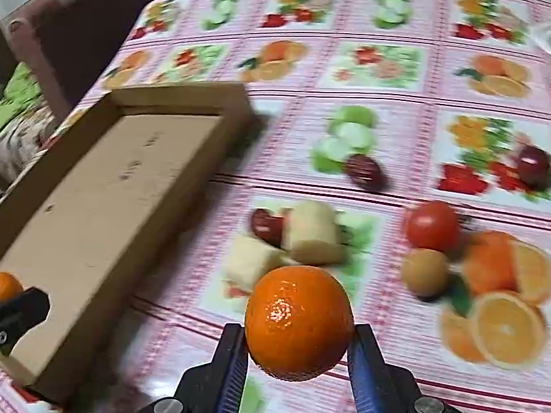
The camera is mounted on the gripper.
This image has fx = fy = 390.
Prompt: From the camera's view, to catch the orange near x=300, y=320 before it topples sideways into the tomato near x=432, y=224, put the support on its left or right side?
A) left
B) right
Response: B

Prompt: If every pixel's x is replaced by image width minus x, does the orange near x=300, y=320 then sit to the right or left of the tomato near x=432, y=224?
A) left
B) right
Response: B

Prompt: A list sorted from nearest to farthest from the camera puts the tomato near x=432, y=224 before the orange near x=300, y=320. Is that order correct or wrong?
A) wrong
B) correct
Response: A

